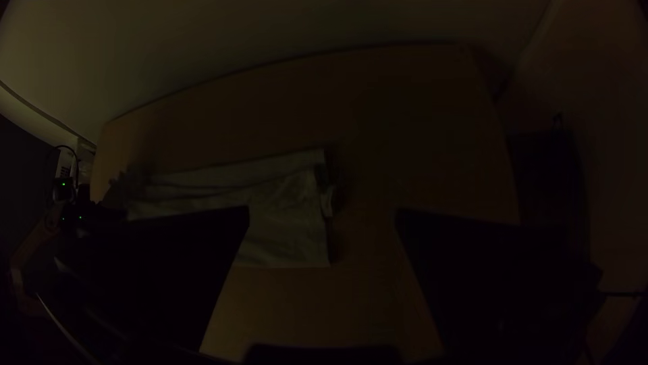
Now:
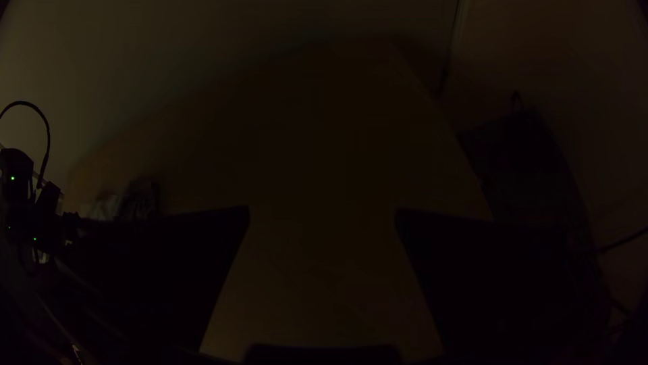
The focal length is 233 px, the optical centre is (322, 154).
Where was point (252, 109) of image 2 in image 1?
[333, 102]
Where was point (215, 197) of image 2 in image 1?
[291, 192]
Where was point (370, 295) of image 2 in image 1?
[419, 299]
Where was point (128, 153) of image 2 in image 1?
[180, 121]
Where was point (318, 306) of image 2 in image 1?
[377, 303]
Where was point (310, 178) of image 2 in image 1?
[390, 191]
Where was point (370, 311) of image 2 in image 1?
[416, 311]
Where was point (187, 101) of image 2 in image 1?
[254, 74]
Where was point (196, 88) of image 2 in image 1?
[263, 60]
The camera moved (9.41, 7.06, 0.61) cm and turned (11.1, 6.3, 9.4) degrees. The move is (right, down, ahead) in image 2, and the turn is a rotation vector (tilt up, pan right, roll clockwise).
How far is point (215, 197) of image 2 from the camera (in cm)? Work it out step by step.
Same point in image 1: (291, 192)
Lens distortion: too large to triangulate
Depth ≈ 32.8 cm
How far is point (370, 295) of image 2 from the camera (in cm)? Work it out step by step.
Same point in image 1: (419, 299)
Lens distortion: too large to triangulate
Depth ≈ 23.4 cm
